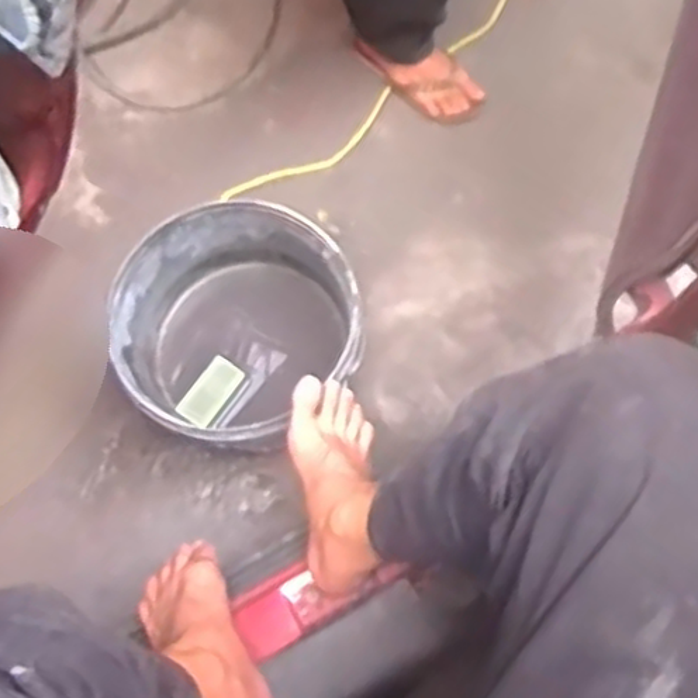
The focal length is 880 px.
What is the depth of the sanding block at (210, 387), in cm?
123.0
